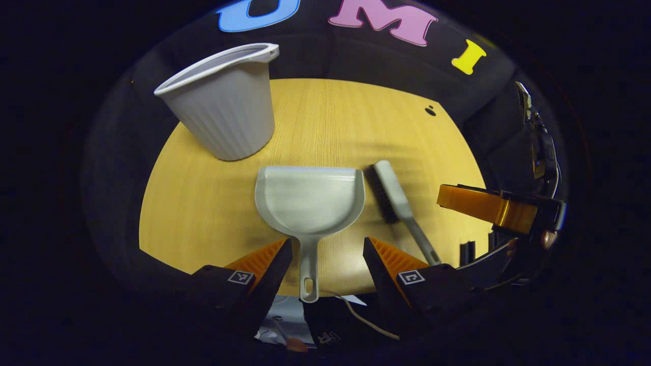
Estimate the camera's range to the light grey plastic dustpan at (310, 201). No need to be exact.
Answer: About 228 millimeters from the camera.
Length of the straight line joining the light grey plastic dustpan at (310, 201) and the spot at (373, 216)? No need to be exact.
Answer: About 96 millimeters apart.
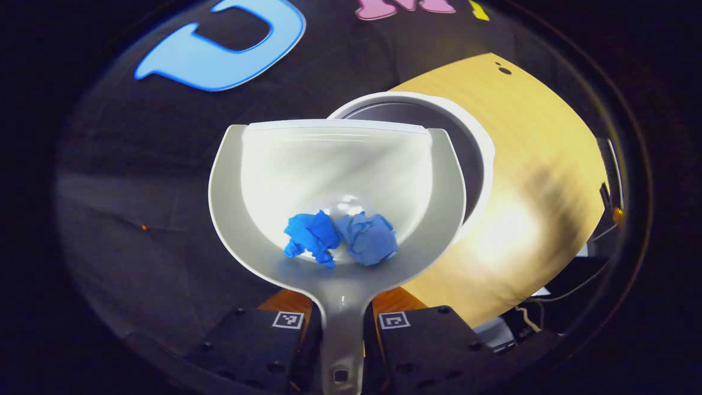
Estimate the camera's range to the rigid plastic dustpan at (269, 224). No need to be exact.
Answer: About 134 millimeters from the camera.
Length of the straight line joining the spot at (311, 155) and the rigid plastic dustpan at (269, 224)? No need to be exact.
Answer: About 68 millimeters apart.
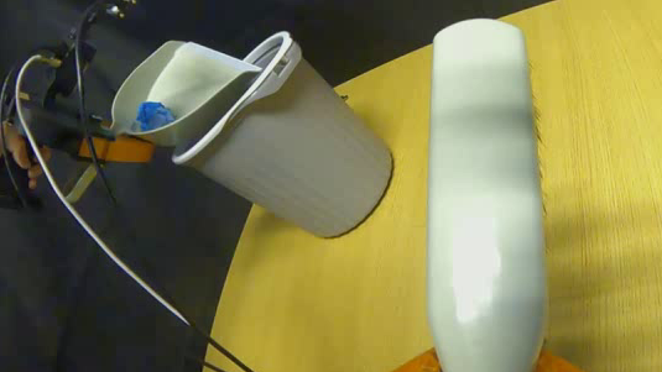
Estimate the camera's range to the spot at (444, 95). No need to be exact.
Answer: About 116 millimeters from the camera.
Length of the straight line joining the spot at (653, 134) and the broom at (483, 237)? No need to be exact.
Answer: About 339 millimeters apart.
